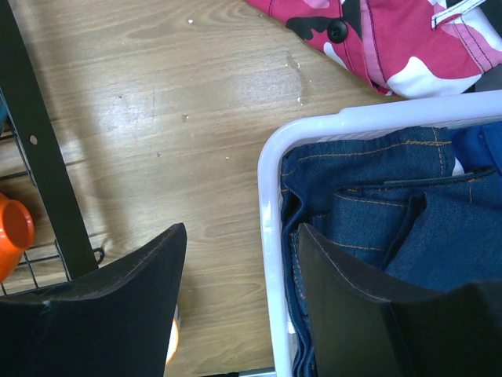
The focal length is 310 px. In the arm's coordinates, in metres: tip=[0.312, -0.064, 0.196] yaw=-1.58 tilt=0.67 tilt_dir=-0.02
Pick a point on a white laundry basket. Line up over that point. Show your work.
White laundry basket: pixel (366, 122)
Spot straight below the gripper: (246, 173)
Gap right in the picture ≈ 0.087 m
Gap up in the picture ≈ 0.051 m
Picture right, in the arm's axes = (cos(yaw), sin(yaw)) = (cos(-1.58), sin(-1.58)) = (-0.009, -1.000)
Picture up, in the arm's axes = (-sin(yaw), cos(yaw)) = (1.000, -0.009)
Move = gap right · picture right + gap up · picture up = 0.087 · (-0.009, -1.000) + 0.051 · (1.000, -0.009) = (0.050, -0.087) m
New position = tip + move = (0.312, -0.064) + (0.050, -0.087) = (0.362, -0.151) m
Length of the move = √(0.050² + (-0.087)²) = 0.100 m
Lined up before moving (within 0.02 m)? 0.100 ≥ 0.02, so no
